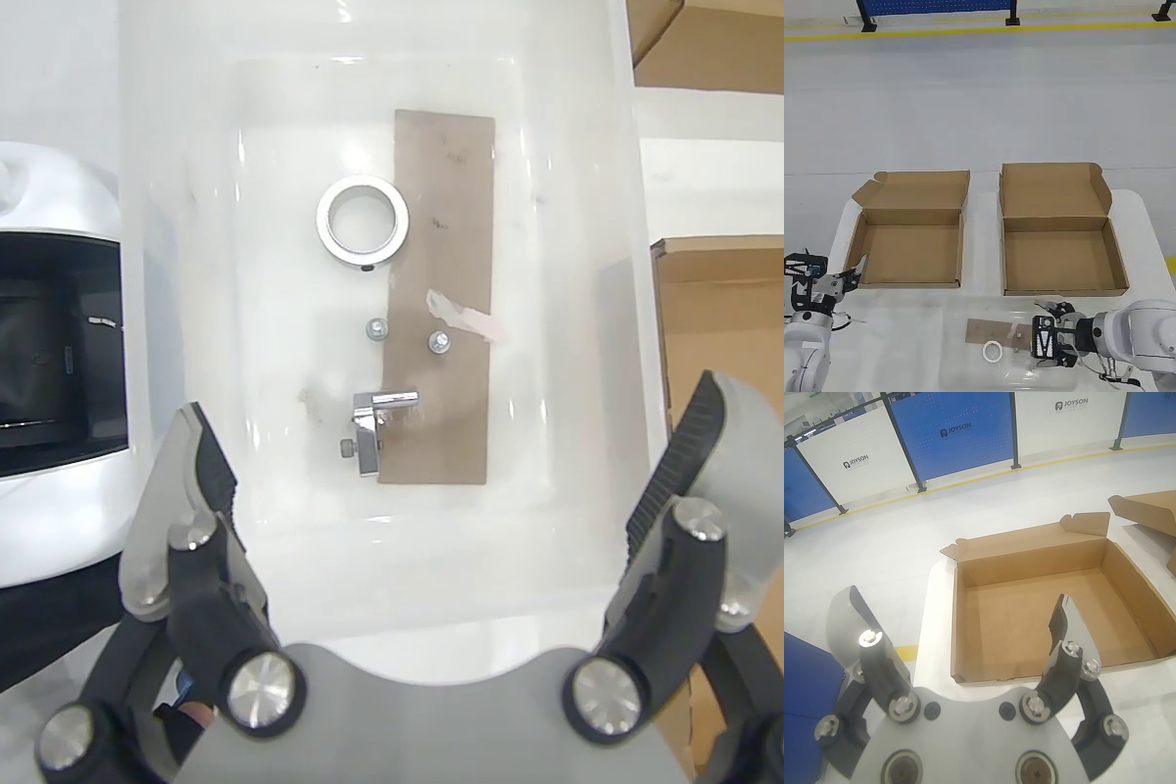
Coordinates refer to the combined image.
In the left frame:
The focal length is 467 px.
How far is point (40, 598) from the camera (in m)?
0.599
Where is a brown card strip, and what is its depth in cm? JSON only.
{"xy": [443, 296], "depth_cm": 27.0}
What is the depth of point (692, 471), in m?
0.087
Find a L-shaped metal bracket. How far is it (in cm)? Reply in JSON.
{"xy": [372, 427], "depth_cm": 26.1}
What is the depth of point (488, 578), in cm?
26.9
